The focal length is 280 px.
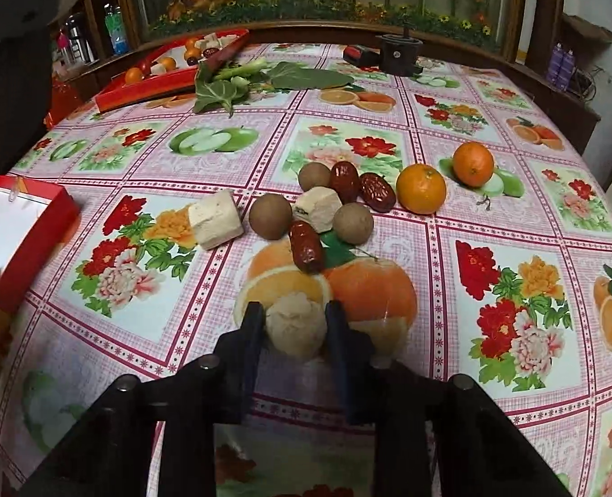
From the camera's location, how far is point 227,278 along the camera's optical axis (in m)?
0.14

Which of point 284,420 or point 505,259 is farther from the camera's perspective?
point 505,259

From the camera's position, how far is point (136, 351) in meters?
0.12

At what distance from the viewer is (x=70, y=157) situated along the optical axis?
239 mm

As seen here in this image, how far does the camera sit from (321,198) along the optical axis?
149 millimetres

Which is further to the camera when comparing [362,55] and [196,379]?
[362,55]

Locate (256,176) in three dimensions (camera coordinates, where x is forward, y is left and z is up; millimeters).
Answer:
(191, 35, 51)

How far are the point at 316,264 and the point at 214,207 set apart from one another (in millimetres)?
61

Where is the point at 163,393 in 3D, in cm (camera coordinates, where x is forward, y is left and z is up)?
(6.7, 4.2, -4.4)

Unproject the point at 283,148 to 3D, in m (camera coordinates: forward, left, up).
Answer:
(0.212, 0.017, 0.080)

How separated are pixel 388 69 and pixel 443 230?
0.32 m

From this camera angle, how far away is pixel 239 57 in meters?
0.41

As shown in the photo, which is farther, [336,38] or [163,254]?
[336,38]

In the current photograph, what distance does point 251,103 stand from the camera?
272mm

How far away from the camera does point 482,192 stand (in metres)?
0.18

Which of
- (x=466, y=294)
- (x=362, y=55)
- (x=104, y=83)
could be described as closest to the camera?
(x=466, y=294)

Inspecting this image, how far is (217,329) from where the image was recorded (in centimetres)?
12.5

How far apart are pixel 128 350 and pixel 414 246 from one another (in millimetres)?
168

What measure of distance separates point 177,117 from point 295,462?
1.076 feet

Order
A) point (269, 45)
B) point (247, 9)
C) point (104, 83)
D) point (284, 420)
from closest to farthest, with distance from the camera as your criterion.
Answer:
point (284, 420), point (269, 45), point (247, 9), point (104, 83)

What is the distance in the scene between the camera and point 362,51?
0.35 metres

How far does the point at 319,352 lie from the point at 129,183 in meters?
0.20

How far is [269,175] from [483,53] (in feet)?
4.10
